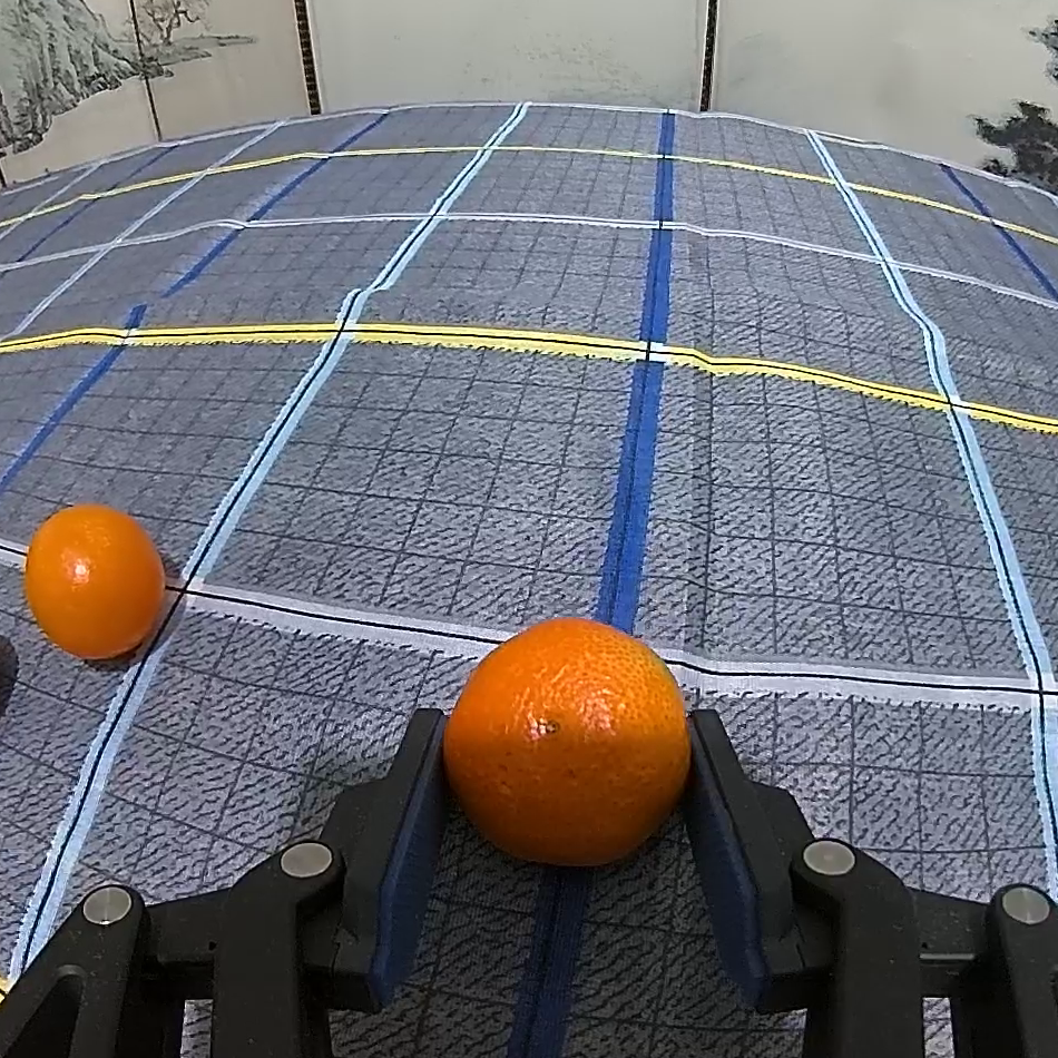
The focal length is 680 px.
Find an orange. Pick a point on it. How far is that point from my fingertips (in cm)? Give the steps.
Where the fingertips would meet: at (568, 742), depth ≈ 12.9 cm
Orange: at (564, 734), depth ≈ 9.6 cm
Forward = object depth - fingertip depth = 9.6 - 12.9 = -3.3 cm
Right of the fingertips ≈ -0.1 cm
Down from the fingertips ≈ -1.1 cm
Total distance = √(forward² + right² + down²) = √((-3.3)² + (-0.1)² + (-1.1)²) = 3.5 cm
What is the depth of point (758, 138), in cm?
38.0
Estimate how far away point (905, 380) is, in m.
0.20
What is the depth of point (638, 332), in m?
0.21
